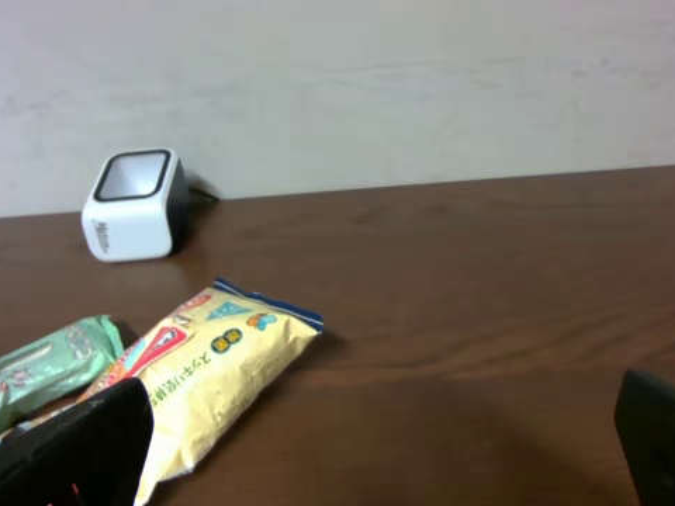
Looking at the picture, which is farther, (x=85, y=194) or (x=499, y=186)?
(x=85, y=194)

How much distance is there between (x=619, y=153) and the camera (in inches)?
21.63

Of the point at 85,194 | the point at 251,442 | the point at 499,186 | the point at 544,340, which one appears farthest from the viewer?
the point at 85,194

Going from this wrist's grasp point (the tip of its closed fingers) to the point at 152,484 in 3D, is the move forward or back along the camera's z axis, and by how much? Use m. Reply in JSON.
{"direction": "forward", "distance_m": 0.153}

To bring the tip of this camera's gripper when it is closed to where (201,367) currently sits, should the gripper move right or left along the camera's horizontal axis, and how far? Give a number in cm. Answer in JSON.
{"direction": "left", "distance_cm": 8.7}

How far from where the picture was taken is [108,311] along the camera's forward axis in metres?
0.425

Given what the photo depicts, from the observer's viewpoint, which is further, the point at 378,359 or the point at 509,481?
the point at 378,359

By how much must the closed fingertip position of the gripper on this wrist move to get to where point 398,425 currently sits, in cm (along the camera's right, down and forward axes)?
(3.0, 7.1, 18.2)

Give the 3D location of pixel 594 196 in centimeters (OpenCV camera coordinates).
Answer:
(29.4, -6.5, 49.8)

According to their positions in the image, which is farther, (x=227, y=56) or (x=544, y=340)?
(x=227, y=56)

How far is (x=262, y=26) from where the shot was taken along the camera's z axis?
50.7cm

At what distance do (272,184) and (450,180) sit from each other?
0.759 ft

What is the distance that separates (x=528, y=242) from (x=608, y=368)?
0.555 ft

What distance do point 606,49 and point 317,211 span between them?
1.252 feet

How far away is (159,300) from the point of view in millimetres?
430

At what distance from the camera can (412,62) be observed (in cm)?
51.4

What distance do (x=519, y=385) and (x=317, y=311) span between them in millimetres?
170

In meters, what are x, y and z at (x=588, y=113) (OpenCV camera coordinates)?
(0.305, -0.170, 0.527)

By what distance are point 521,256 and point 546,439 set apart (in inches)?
7.77

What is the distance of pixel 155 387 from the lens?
0.897ft

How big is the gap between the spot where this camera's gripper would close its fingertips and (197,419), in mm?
201

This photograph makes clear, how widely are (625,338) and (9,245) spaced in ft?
2.133

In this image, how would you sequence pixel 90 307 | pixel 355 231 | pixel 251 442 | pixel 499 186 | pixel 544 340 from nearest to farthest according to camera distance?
1. pixel 251 442
2. pixel 544 340
3. pixel 90 307
4. pixel 355 231
5. pixel 499 186

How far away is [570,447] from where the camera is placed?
0.804 feet

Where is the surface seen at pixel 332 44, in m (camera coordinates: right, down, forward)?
(-0.005, -0.234, 0.510)

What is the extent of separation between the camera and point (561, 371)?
0.955 ft

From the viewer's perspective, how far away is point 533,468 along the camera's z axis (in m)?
0.238
